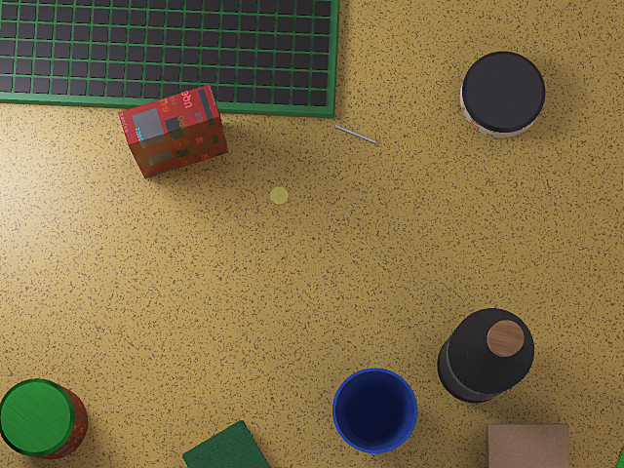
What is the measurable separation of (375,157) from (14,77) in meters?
0.381

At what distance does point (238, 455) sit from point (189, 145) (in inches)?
12.20

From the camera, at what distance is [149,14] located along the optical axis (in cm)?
187.0

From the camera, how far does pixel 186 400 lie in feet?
5.994

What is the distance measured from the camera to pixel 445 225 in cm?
185.4

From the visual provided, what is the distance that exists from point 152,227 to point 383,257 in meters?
0.238

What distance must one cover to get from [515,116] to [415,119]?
0.344 ft

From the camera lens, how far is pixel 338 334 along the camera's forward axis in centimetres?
183.7

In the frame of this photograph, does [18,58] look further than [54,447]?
Yes

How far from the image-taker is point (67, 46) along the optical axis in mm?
1864

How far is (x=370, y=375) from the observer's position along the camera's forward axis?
1.756m

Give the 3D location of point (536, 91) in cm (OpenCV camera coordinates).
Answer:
(22.8, -14.5, 183.9)

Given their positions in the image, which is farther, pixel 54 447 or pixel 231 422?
pixel 231 422

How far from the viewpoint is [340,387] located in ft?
5.682

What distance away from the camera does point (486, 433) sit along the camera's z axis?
1816 mm

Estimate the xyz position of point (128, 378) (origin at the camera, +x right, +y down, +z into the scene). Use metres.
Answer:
(-0.186, 0.146, 1.830)
